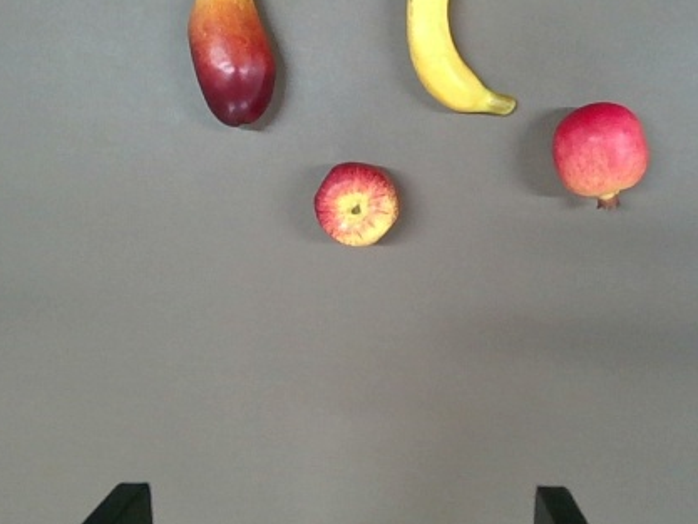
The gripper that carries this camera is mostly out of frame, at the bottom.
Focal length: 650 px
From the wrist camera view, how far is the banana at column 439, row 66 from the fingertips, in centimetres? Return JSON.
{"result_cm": 44.3}
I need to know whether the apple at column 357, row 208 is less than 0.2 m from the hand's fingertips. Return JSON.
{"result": false}
